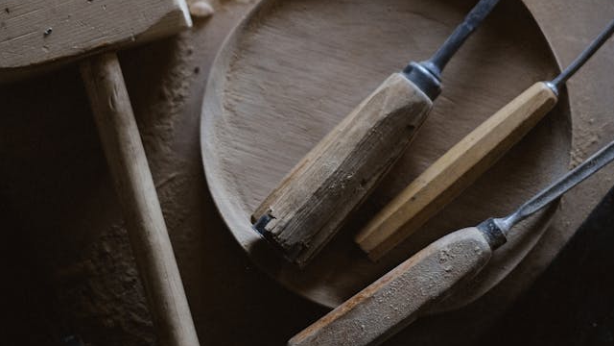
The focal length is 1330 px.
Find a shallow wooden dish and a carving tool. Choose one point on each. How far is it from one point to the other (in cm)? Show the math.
Shallow wooden dish: at (343, 67), depth ≈ 83.7 cm
Carving tool: at (374, 130), depth ≈ 77.0 cm
Difference in the image plane ≈ 3.8 cm
Depth difference = 83.7 - 77.0 = 6.7 cm
Total distance = √(difference in the image plane² + depth difference²) = √(3.8² + 6.7²) = 7.7 cm
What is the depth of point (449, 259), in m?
0.750
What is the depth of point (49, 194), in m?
0.848
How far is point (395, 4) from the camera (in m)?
0.841
